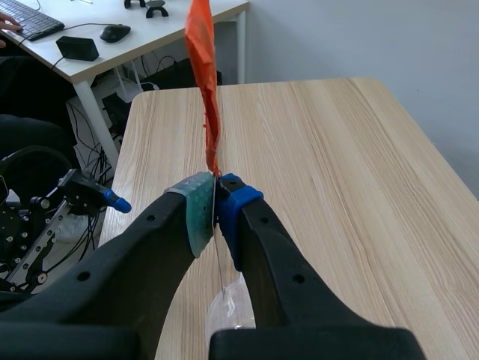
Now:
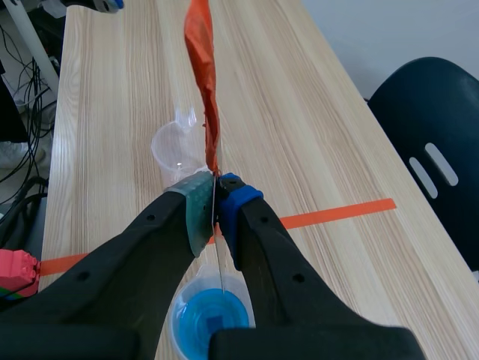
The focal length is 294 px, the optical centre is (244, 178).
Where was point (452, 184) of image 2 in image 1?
out of view
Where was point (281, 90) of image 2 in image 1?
[371, 202]
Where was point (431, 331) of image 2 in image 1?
out of view
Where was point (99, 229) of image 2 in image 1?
out of view
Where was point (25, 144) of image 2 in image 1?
[86, 218]
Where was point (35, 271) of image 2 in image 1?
out of view
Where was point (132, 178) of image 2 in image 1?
[177, 337]
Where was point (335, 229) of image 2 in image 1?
out of view
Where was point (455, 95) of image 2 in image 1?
out of view
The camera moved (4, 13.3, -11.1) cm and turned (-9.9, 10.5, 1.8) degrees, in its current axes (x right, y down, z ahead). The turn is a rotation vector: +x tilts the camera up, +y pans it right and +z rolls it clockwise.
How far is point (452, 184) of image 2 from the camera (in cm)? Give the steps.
Same point in image 1: out of view, so can't triangulate
Estimated depth ≈ 61.0 cm
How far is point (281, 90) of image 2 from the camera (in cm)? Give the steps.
Same point in image 1: (371, 202)
Lens distortion: small
Without the rotation = (371, 202) rotated by (9.9, -10.5, -1.8) degrees = (311, 148)
Disparity in y = 148 − 90 = 58 px
Pixels from centre = 148 − 178 = -30 px
Depth = (focal length × move down − pixels from centre × move ahead) ÷ disparity = (294 × 13.3 − (-30) × (-11.1)) ÷ 58 = (3910.2 − 333) ÷ 58 = 3577.2 ÷ 58 = 61.7 cm
